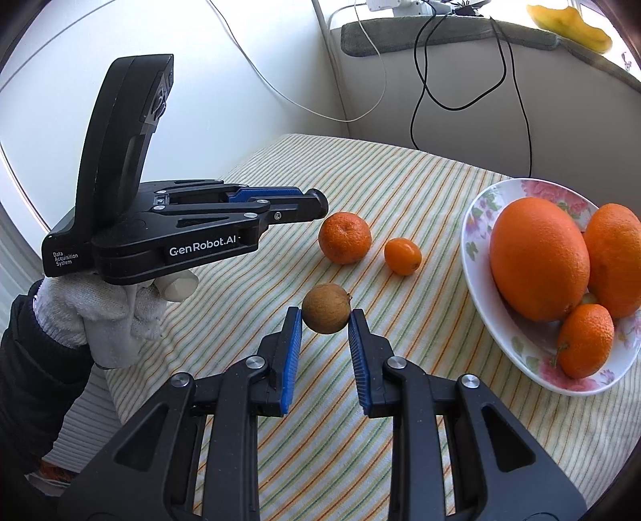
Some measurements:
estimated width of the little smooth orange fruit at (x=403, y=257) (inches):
1.0
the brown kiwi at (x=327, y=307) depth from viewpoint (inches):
4.4
